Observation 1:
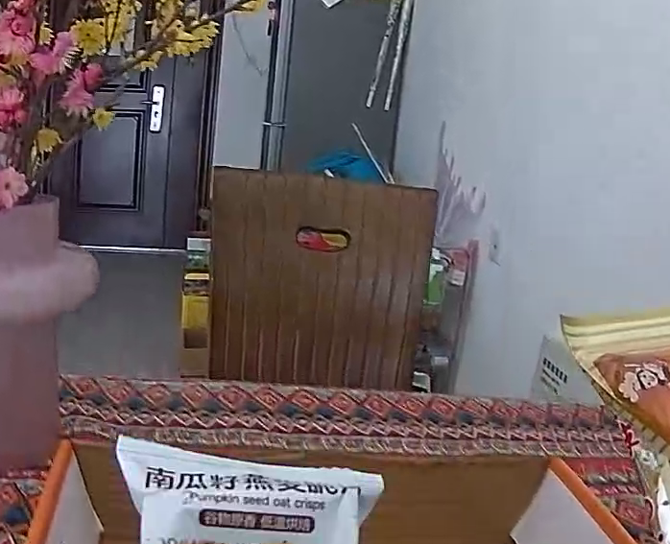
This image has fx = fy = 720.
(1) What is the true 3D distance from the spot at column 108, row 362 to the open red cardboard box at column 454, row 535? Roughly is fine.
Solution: 2.5 m
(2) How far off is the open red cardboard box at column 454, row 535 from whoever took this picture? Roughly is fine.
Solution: 0.5 m
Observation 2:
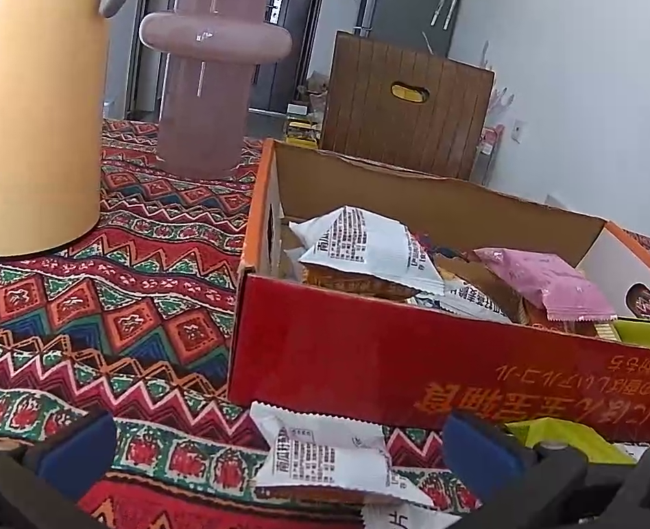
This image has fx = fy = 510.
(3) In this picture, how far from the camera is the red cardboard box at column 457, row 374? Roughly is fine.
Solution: 0.2 m
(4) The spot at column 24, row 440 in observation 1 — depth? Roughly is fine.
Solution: 0.5 m
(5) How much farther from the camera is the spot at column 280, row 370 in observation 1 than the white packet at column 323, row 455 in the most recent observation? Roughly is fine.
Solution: 1.1 m
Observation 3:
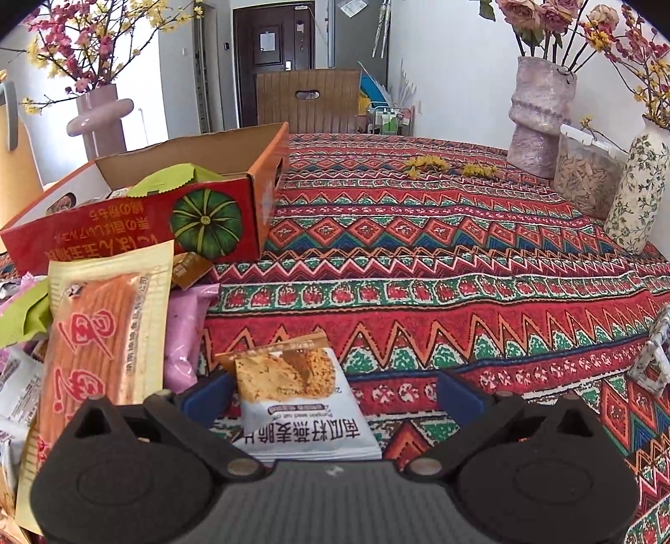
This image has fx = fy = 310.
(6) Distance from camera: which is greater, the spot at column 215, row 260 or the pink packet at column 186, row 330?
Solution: the spot at column 215, row 260
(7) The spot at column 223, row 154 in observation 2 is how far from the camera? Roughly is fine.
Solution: 0.5 m
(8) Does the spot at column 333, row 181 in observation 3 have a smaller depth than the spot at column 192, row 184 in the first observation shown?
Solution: yep
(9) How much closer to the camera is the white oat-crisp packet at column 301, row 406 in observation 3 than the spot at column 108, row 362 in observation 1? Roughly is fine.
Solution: 2.7 m
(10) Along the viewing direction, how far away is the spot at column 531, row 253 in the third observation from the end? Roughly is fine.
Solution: 1.8 m
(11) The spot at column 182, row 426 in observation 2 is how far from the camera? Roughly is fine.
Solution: 0.2 m
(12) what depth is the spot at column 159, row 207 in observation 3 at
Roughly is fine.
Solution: 0.2 m
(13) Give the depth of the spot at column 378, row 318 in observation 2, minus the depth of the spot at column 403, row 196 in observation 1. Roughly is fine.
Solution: -1.1 m
